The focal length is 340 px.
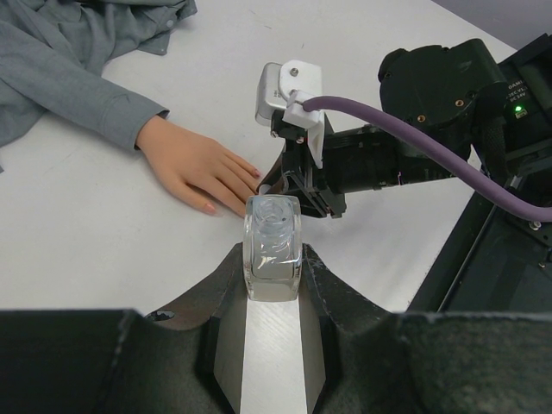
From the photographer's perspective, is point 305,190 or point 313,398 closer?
point 313,398

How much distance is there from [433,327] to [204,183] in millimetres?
383

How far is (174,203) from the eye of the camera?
0.415 meters

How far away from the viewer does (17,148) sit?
41.7cm

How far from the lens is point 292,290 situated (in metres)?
0.125

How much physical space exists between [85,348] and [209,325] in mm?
36

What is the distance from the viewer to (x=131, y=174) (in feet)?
1.388

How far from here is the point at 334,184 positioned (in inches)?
11.78

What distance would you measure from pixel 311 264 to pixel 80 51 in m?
0.500

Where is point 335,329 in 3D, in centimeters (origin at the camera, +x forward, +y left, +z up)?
(6.3, -1.1, -2.2)

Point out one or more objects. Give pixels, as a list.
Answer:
- small clear bottle (273, 237)

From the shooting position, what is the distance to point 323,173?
278mm

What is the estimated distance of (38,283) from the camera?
0.361 m

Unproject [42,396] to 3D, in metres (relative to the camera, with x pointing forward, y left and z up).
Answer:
(0.029, 0.020, -0.016)

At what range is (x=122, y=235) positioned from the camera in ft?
1.285

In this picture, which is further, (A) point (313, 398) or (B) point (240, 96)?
(B) point (240, 96)

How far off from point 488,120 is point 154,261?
1.132 ft

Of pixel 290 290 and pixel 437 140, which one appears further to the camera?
pixel 437 140
